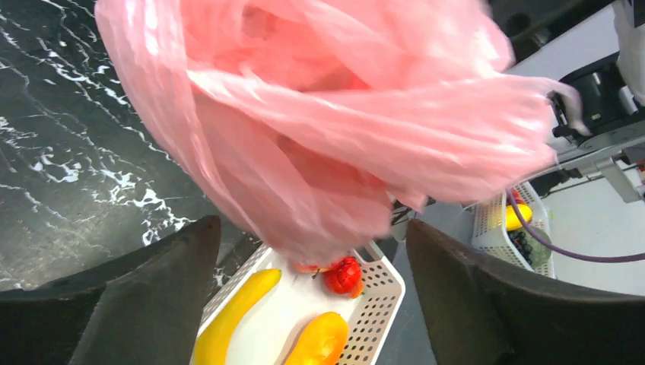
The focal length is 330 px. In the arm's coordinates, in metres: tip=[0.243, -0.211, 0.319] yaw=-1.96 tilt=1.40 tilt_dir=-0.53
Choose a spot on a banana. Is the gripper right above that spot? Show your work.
Banana: at (211, 346)
Going straight down, the gripper lands at: (142, 300)
Gap right in the picture: about 0.075 m
Gap up in the picture: about -0.045 m
Picture right, in the arm's axes = (cos(yaw), sin(yaw)) = (cos(-1.96), sin(-1.96)) = (-0.379, -0.925)
Picture up, in the arm's axes = (-sin(yaw), cos(yaw)) = (0.925, -0.379)
Move = gap right * picture right + gap up * picture up = 0.075 * (-0.379, -0.925) + (-0.045) * (0.925, -0.379) = (-0.070, -0.052) m
Goal = tip + move = (0.243, -0.211) + (-0.070, -0.052) = (0.173, -0.263) m
Length of the move = sqrt((-0.070)^2 + (-0.052)^2) = 0.087 m
Lined up (within 0.02 m)? 0.087 >= 0.02, so no
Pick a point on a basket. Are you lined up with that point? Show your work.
Basket: at (299, 299)
Going straight down, the gripper lands at: (142, 300)
Gap right in the picture: about 0.209 m
Gap up in the picture: about 0.019 m
Picture right, in the arm's axes = (cos(yaw), sin(yaw)) = (cos(-1.96), sin(-1.96)) = (-0.379, -0.925)
Picture up, in the arm's axes = (-sin(yaw), cos(yaw)) = (0.925, -0.379)
Move = gap right * picture right + gap up * picture up = 0.209 * (-0.379, -0.925) + 0.019 * (0.925, -0.379) = (-0.062, -0.201) m
Goal = tip + move = (0.243, -0.211) + (-0.062, -0.201) = (0.181, -0.412) m
Length of the move = sqrt((-0.062)^2 + (-0.201)^2) = 0.210 m
Lined up (within 0.02 m)? 0.210 >= 0.02, so no
